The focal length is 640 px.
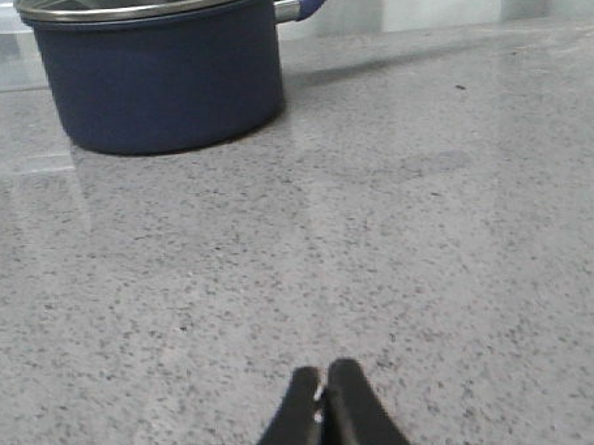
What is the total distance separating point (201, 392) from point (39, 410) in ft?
0.18

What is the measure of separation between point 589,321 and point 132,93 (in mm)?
287

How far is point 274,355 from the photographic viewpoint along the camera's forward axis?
9.26 inches

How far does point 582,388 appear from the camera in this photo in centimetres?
20.6

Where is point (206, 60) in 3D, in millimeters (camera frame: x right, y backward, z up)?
(-55, -397, 98)

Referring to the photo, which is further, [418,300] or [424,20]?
[424,20]

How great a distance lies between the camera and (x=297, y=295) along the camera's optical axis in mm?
267

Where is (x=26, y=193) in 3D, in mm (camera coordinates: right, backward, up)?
(-157, -384, 17)

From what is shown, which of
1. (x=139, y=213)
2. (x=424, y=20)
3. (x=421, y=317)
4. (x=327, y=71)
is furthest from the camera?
(x=424, y=20)

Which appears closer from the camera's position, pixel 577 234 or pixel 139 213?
pixel 577 234

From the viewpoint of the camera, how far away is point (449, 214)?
31.3cm

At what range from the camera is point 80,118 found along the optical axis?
1.377 feet

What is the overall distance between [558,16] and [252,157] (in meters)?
0.41

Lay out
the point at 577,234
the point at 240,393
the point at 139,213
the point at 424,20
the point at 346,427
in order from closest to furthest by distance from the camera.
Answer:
the point at 346,427 < the point at 240,393 < the point at 577,234 < the point at 139,213 < the point at 424,20

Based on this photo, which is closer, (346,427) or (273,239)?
(346,427)

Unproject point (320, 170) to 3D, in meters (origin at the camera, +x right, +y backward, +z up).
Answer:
(0.014, -0.374, 0.030)

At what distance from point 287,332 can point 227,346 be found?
23 millimetres

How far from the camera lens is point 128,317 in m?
0.27

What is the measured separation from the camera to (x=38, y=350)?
253mm

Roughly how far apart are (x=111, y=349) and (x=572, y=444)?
0.541 ft

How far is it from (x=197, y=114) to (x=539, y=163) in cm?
20.7

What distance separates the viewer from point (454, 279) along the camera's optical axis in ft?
0.87

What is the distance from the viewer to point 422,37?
620 mm
